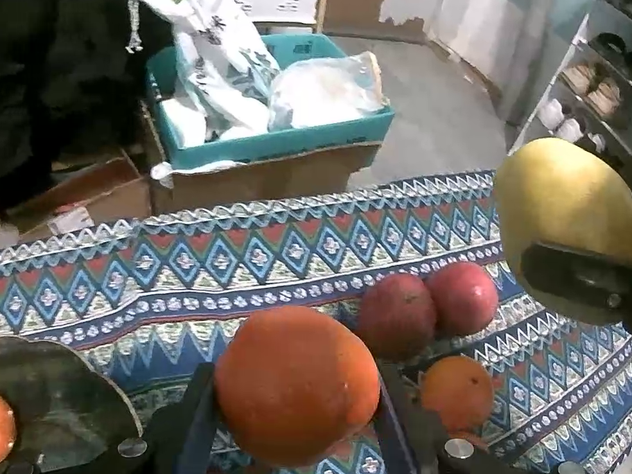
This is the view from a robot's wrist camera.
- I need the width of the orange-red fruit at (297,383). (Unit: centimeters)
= 4.0
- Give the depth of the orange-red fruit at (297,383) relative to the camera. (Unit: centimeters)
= 9.1
